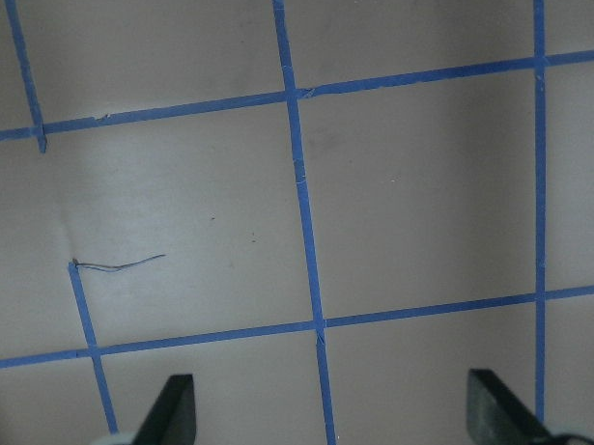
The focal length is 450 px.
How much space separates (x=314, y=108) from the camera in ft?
1.42

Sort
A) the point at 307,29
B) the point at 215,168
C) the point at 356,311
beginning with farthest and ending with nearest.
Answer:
the point at 356,311, the point at 215,168, the point at 307,29

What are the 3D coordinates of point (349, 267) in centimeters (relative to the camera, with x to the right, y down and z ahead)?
(5.5, 4.8, 47.1)

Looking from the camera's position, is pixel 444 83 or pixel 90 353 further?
pixel 90 353

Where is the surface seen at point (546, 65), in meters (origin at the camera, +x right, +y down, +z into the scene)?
(0.237, -0.150, 0.426)

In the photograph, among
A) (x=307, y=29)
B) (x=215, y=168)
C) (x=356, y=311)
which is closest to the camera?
(x=307, y=29)

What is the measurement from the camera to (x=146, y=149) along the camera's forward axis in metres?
0.44

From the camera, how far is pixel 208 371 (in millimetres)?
496

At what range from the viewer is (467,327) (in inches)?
19.24

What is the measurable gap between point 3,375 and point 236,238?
0.30m

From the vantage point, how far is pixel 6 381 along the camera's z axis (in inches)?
19.46

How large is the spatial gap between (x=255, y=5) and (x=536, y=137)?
0.30 metres

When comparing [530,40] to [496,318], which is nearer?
[530,40]

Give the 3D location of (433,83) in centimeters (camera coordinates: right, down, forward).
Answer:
(13.0, -13.3, 42.9)

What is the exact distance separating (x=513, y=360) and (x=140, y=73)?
1.614 feet

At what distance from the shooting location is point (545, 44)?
42.2 cm

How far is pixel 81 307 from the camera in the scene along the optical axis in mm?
475

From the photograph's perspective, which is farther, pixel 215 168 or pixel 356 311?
pixel 356 311

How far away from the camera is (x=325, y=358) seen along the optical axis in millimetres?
495

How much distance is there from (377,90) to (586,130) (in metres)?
0.21

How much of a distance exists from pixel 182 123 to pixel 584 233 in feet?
1.39

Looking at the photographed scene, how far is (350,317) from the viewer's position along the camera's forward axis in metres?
0.48

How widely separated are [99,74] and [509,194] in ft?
1.37
